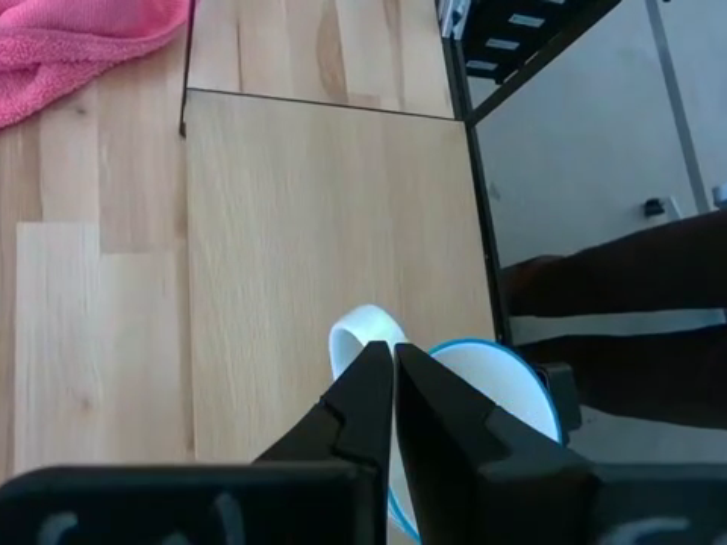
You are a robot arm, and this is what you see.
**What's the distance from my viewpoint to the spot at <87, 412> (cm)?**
27.2

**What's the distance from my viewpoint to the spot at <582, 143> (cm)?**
161.7

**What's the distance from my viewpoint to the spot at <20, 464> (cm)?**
25.5

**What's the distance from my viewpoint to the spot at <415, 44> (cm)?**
42.4

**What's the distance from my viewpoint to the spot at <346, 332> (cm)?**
21.1

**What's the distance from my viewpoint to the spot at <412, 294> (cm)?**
32.1

